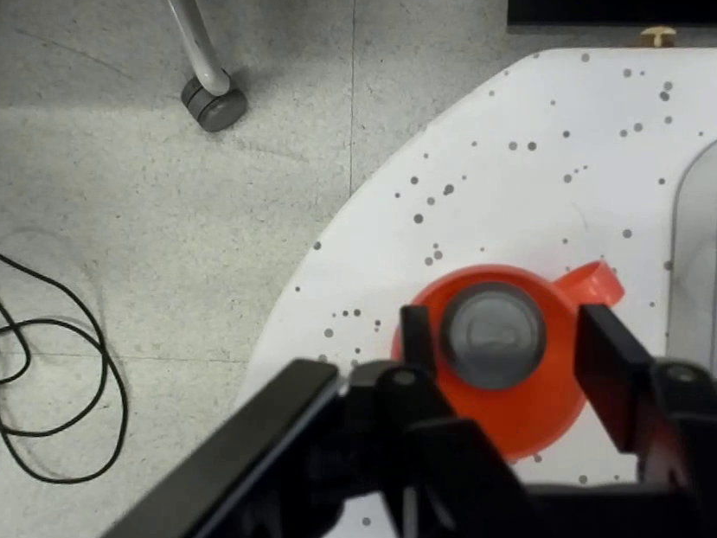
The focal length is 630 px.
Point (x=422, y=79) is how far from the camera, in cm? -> 77.9 cm
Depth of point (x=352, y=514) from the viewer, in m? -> 0.232 m
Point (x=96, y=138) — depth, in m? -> 0.842 m
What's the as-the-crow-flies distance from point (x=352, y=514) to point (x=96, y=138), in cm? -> 74.1 cm
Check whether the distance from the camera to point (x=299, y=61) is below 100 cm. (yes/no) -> yes
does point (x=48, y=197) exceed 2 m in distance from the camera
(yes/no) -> no
